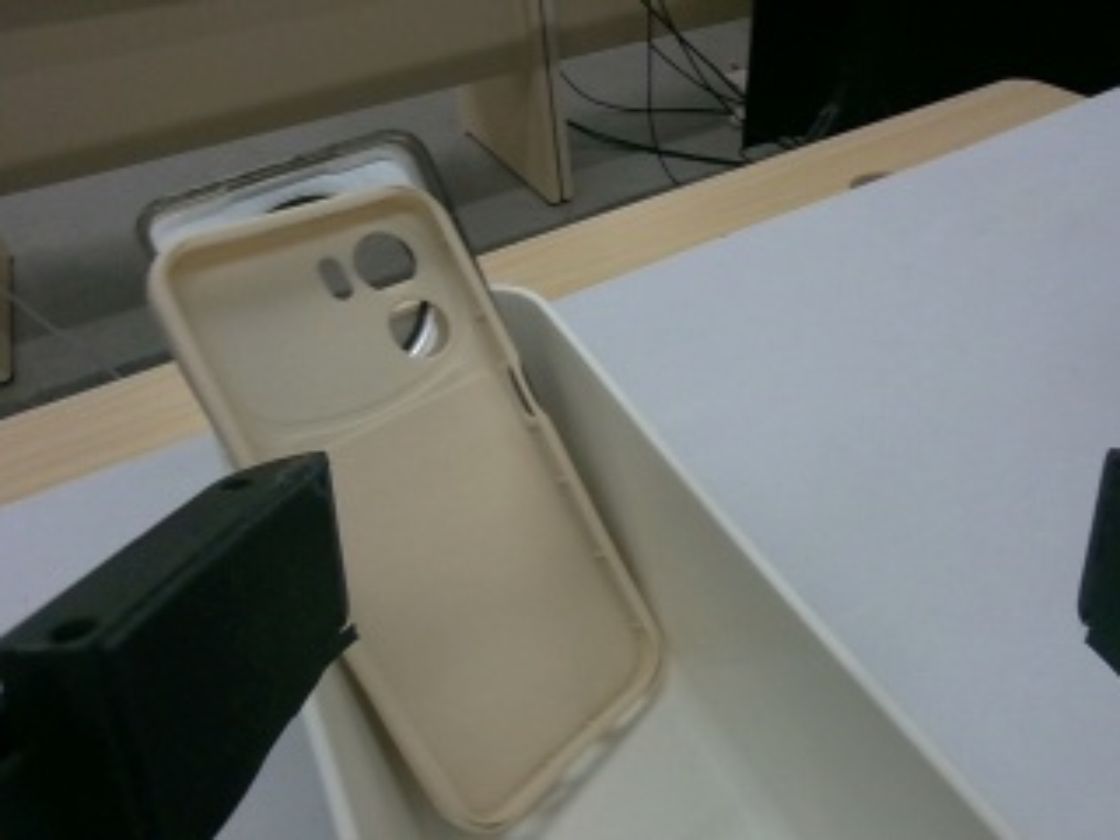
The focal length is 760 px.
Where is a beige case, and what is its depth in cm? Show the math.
Location: (344, 351)
Edge pixels: (273, 216), (573, 762)
Size in the image = √((573 − 273)² + (762 − 216)²) = 623 px
Physical size ≈ 17.1 cm
Depth = focal length × physical size / size in the image = 760 × 17.1 / 623 = 20.9 cm
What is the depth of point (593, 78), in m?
2.31
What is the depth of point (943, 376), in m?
0.35
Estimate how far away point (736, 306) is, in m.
0.39
